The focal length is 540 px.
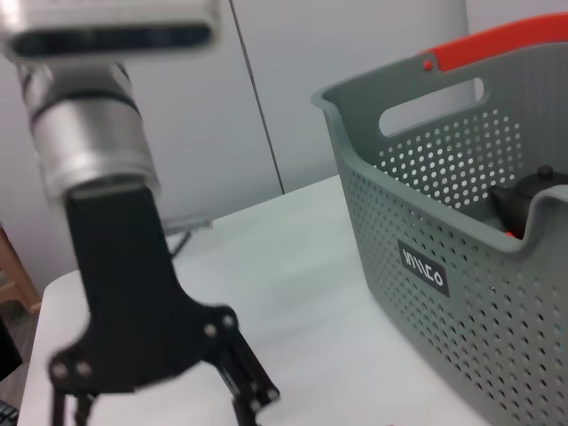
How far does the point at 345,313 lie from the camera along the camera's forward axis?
489mm

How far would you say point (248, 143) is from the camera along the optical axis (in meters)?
0.801

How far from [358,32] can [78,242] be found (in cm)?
60.8

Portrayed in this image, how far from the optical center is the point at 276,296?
543 mm

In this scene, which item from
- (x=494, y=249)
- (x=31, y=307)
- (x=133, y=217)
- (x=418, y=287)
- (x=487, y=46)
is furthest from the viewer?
(x=31, y=307)

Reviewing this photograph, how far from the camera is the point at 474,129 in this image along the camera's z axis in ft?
1.714

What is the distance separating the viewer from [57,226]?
30.08 inches

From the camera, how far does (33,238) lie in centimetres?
76.4

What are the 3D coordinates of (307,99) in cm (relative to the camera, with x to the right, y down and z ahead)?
(2.7, -17.4, 80.1)

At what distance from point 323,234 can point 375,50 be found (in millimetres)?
323

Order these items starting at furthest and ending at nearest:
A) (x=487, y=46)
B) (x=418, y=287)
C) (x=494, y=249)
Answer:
(x=487, y=46) > (x=418, y=287) > (x=494, y=249)

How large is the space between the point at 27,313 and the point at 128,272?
220.9cm

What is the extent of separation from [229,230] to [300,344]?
28.3 cm

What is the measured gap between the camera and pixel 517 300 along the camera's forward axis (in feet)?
0.857

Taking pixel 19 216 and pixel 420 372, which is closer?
pixel 420 372

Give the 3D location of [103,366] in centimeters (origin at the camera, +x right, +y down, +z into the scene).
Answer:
(-9.6, 7.8, 28.1)

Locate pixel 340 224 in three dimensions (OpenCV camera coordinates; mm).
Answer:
(62, 10, 647)

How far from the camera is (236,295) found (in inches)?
22.30

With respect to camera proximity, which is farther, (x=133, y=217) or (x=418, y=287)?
(x=418, y=287)

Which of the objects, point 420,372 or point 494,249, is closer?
point 494,249

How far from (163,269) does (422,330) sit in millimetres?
192

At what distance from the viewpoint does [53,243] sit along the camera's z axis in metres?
0.775

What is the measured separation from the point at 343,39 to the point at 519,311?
23.46 inches
